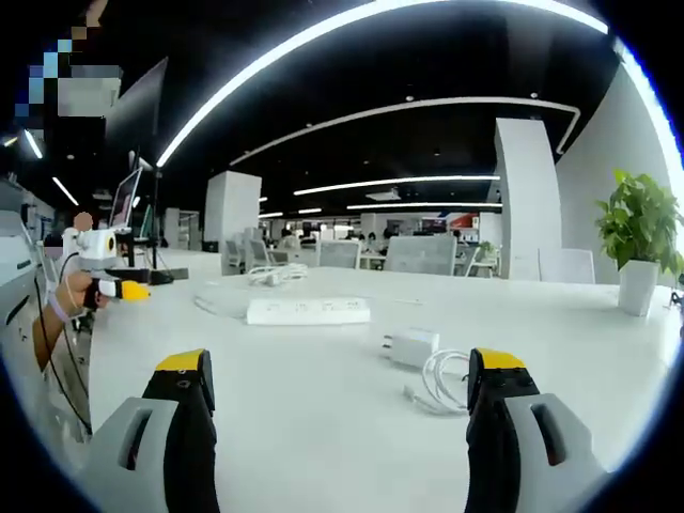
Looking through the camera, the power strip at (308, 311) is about 0.37 metres away.
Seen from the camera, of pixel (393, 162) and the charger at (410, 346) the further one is pixel (393, 162).
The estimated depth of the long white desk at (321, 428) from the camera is 0.13 metres.
